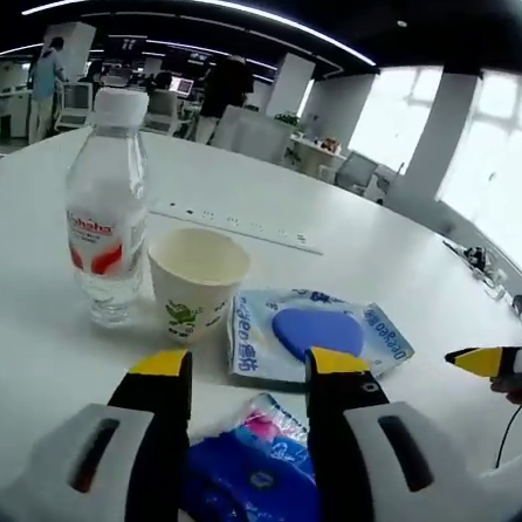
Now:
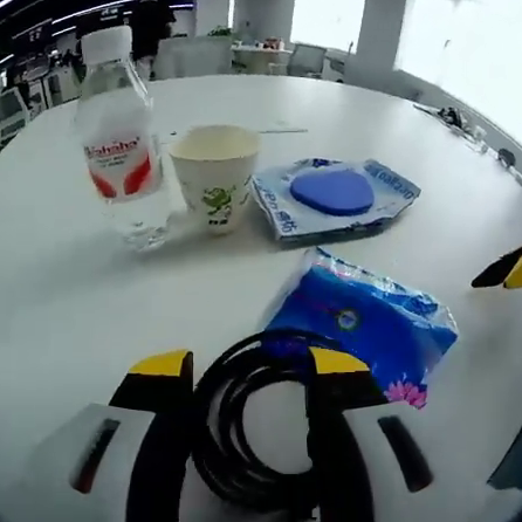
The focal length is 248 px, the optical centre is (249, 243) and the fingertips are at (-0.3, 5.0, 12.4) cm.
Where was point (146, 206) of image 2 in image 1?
[112, 288]
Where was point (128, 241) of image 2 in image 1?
[93, 306]
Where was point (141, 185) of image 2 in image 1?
[107, 270]
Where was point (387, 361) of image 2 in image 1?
out of view
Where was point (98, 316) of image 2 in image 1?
[37, 360]
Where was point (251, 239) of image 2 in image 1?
[206, 361]
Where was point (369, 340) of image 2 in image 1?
[278, 503]
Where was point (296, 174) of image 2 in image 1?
[287, 305]
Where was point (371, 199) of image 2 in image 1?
[357, 352]
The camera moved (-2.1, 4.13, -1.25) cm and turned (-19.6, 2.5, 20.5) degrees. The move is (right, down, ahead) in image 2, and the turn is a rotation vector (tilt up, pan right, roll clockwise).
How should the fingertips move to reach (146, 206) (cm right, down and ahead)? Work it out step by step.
Match in image 1: (112, 288)
Lens distortion: too large to triangulate
Depth ≈ 16.8 cm
Right of the camera ≈ -7.4 cm
Down from the camera ≈ -2.7 cm
From the fingertips = (right, down, depth) - fingertips = (-7.4, -2.7, 16.8) - (-0.3, 5.0, 12.4) = (-7.1, -7.7, 4.4) cm
Is that point where the fingertips would close? no
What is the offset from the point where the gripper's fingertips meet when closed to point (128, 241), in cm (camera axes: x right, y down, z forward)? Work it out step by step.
Match in image 1: (93, 306)
Lens distortion: too large to triangulate
Depth ≈ 19.8 cm
Right of the camera ≈ -10.6 cm
Down from the camera ≈ -0.1 cm
From the fingertips = (right, down, depth) - fingertips = (-10.6, -0.1, 19.8) - (-0.3, 5.0, 12.4) = (-10.3, -5.1, 7.4) cm
Is that point where the fingertips would close? no
